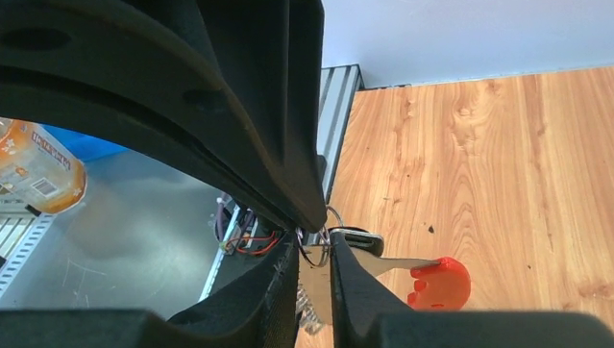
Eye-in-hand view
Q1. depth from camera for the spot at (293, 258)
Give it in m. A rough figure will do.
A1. From the lens, the spot at (293, 258) is about 0.13m away.

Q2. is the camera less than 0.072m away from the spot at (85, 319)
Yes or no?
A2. Yes

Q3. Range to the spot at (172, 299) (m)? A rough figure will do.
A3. The spot at (172, 299) has a depth from the camera of 0.51m.

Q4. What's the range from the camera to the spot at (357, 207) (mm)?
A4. The distance from the camera to the spot at (357, 207) is 511mm.

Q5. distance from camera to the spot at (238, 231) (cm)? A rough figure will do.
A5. Relative to the camera, the spot at (238, 231) sits at a depth of 55cm.

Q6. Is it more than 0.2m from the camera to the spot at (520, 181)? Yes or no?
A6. Yes

